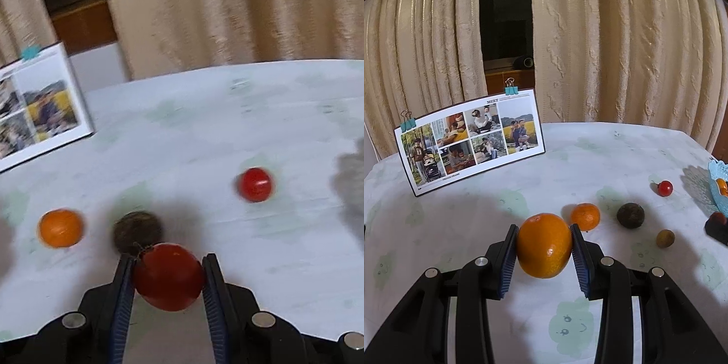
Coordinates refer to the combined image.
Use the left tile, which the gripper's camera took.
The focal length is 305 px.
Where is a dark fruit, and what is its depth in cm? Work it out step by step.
Pixel: (138, 232)
Edge pixels: (112, 246), (159, 219)
Size in pixels = √((159 − 112)² + (246 − 219)²) = 54 px
Actual size ≈ 4.2 cm
Depth = focal length × actual size ÷ size in pixels = 305 × 4.2 ÷ 54 = 23.7 cm
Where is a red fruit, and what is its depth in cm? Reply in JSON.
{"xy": [168, 277], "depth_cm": 10.9}
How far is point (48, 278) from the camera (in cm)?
23.7
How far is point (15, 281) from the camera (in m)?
0.240
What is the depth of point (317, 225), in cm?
21.3
